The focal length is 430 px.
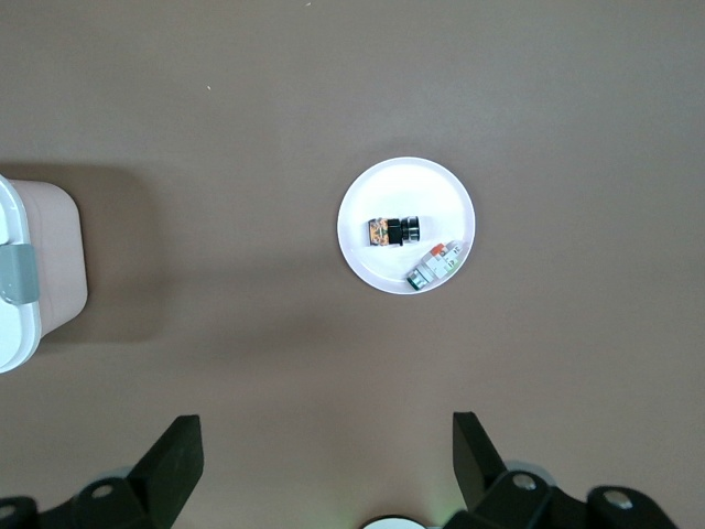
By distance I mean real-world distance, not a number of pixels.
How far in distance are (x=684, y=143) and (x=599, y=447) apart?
1.487 ft

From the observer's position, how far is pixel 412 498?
66.9 centimetres

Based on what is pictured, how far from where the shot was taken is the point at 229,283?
0.610 metres

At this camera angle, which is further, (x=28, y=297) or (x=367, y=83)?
(x=367, y=83)

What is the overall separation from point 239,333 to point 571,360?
1.599ft

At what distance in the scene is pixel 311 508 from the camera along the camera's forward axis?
0.677 meters

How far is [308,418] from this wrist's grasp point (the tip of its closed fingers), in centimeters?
51.6

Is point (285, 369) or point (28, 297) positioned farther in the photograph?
point (285, 369)

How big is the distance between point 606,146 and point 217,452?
0.717 metres

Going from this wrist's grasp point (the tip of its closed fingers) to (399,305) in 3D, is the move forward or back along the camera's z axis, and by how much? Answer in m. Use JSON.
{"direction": "forward", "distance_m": 0.447}

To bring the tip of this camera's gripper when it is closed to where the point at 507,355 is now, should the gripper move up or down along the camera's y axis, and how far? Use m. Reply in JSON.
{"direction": "down", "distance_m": 0.071}

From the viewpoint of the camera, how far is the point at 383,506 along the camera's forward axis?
2.210 feet

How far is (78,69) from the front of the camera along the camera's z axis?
0.559 meters

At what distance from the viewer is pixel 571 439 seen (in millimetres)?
644

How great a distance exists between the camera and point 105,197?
590 mm

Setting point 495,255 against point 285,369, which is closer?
point 495,255

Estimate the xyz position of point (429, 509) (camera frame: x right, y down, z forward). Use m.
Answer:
(0.118, 0.387, 0.673)

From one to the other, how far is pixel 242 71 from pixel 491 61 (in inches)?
12.74

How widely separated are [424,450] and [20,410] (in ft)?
2.063

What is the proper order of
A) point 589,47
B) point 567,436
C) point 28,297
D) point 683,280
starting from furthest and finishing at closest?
point 567,436 > point 683,280 > point 589,47 > point 28,297

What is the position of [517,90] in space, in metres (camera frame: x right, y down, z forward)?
(0.212, -0.229, 0.553)

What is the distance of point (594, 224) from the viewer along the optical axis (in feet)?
1.911

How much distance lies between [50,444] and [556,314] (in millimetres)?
800

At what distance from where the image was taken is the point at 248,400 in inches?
25.33

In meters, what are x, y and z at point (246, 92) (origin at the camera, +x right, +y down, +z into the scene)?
(-0.144, -0.230, 0.560)

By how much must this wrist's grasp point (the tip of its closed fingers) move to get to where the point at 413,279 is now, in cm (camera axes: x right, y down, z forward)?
(9.0, -4.2, 41.2)

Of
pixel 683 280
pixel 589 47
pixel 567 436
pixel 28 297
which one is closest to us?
pixel 28 297
